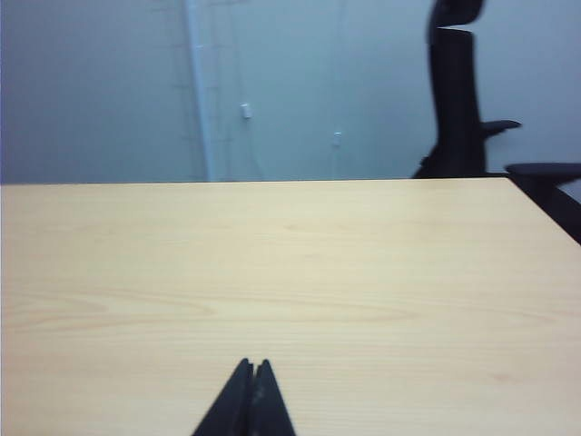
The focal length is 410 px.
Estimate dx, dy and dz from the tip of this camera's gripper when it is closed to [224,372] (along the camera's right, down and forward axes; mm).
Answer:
(-48, 88, 237)

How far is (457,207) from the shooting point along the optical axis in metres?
0.61

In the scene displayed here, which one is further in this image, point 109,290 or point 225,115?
point 225,115

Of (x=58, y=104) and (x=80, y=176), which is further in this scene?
(x=80, y=176)

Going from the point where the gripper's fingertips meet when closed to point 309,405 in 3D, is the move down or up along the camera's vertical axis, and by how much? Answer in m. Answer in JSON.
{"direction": "down", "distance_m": 0.100}

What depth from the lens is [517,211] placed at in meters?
0.59

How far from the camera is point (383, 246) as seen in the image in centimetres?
51.1

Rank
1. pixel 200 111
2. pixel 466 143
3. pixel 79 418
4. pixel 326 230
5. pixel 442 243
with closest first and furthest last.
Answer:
pixel 79 418 → pixel 442 243 → pixel 326 230 → pixel 466 143 → pixel 200 111

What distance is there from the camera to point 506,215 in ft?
1.89

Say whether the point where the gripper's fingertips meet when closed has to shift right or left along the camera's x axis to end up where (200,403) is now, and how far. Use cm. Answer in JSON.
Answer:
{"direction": "left", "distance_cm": 6.2}

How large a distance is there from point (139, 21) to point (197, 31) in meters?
0.26

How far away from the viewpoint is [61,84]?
6.323 feet

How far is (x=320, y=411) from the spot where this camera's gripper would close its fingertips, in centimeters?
22.5

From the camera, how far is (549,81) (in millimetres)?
1705

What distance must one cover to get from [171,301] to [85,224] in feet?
0.88

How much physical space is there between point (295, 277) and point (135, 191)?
41.2cm

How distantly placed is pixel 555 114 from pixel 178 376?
6.366 feet

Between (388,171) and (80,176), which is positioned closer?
(388,171)

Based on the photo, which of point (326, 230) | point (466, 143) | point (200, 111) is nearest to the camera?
point (326, 230)

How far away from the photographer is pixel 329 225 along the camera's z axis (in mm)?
571

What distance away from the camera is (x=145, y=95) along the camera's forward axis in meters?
1.91

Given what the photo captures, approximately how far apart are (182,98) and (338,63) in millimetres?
719

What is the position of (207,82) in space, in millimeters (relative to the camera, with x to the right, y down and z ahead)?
(-396, -602, 1855)

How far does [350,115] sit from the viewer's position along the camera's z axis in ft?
6.05

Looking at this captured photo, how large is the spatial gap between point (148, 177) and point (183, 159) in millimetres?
222

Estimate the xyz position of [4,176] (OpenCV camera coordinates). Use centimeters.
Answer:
(-152.5, -20.9, 216.5)

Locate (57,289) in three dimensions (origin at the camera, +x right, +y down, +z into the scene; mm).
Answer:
(-261, 79, 454)
